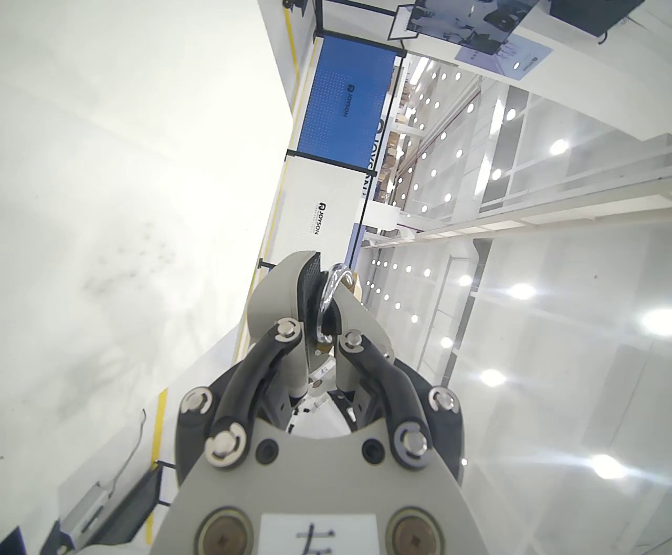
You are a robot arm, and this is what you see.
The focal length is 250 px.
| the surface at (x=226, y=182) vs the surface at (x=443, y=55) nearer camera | the surface at (x=226, y=182) |
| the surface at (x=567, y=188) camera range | 5.94 m |
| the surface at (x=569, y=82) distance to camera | 2.62 m |
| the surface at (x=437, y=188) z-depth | 10.31 m |
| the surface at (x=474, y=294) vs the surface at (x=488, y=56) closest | the surface at (x=488, y=56) |
